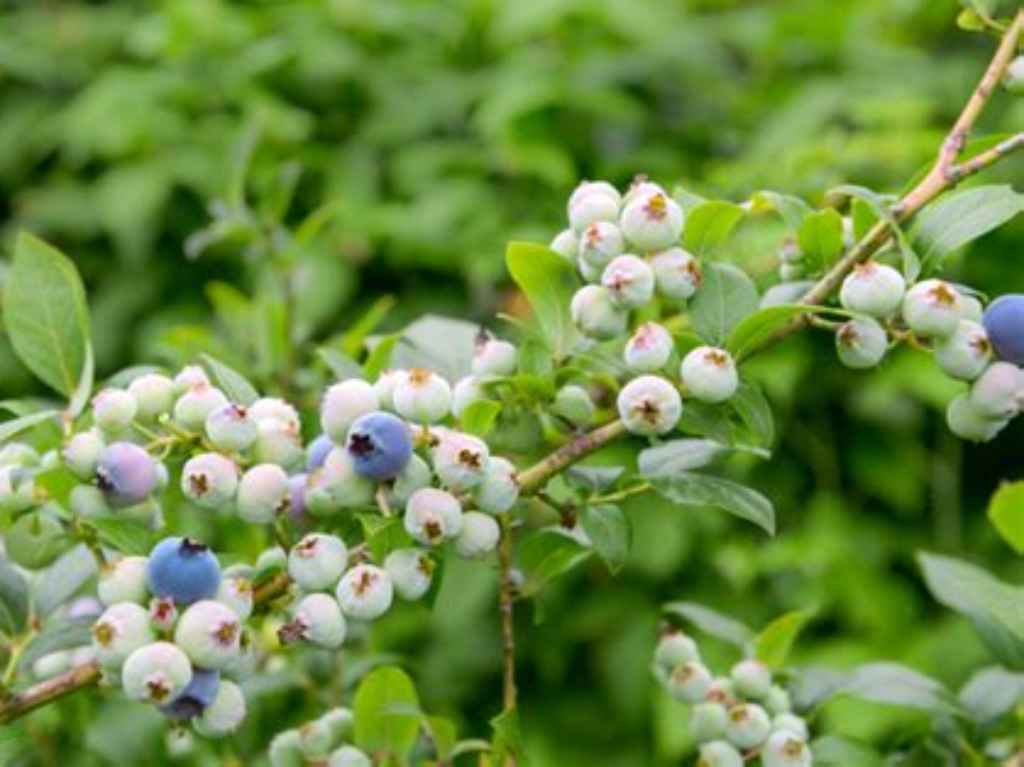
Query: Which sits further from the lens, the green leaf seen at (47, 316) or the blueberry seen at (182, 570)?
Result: the green leaf
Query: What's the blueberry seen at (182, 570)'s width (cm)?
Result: 1.4 cm
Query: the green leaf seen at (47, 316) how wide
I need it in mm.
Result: 18 mm
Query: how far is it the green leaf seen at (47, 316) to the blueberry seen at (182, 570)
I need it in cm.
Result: 9.5 cm
